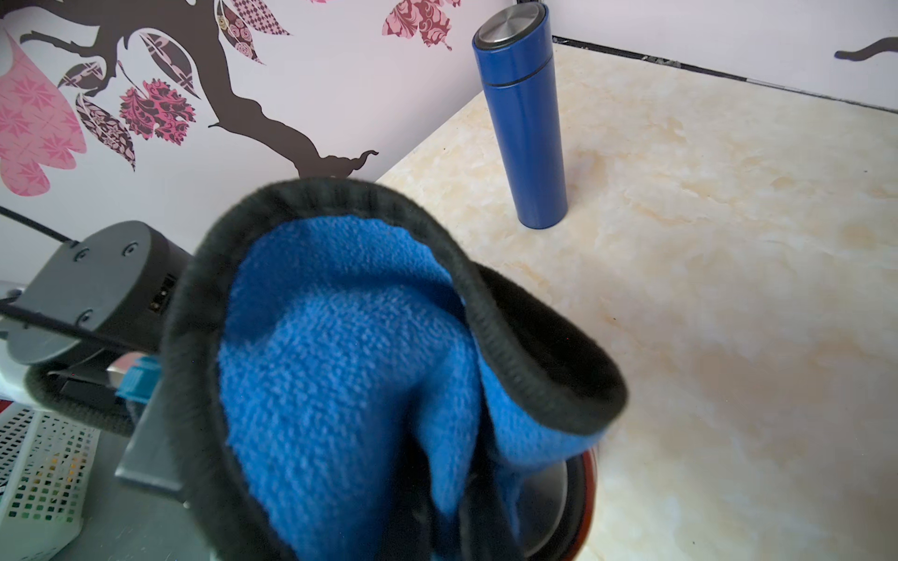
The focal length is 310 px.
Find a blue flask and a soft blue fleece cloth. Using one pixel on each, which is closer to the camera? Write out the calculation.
Blue flask: at (512, 41), depth ≈ 24.9 cm
Soft blue fleece cloth: at (351, 361), depth ≈ 7.0 cm
Compare the depths: 7.0 < 24.9
Answer: soft blue fleece cloth
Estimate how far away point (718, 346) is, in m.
0.310
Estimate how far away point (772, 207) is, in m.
0.365
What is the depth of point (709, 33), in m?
0.407
